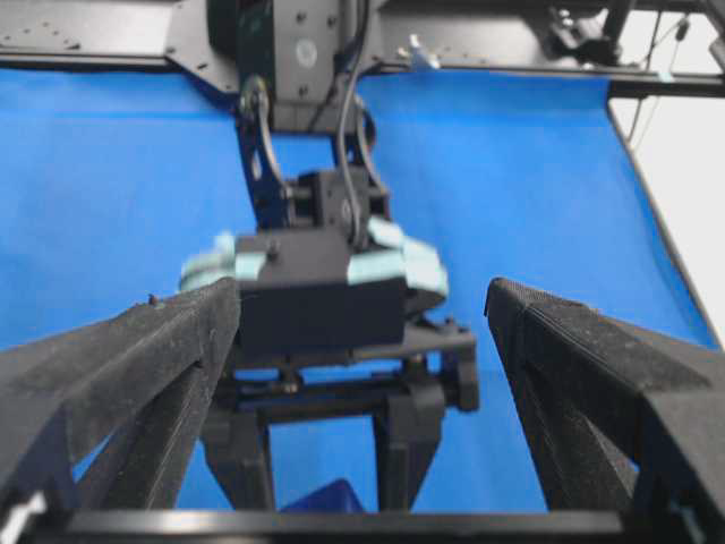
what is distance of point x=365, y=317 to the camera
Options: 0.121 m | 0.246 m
0.246 m
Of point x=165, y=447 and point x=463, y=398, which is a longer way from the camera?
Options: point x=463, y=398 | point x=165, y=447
point x=463, y=398
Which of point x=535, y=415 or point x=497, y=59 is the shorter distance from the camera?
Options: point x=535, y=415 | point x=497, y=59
point x=535, y=415
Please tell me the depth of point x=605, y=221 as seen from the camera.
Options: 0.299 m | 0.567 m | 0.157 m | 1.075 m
0.567 m
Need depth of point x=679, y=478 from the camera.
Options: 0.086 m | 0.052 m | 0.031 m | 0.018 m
0.086 m
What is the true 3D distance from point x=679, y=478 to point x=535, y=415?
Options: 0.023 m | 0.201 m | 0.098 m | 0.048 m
0.048 m
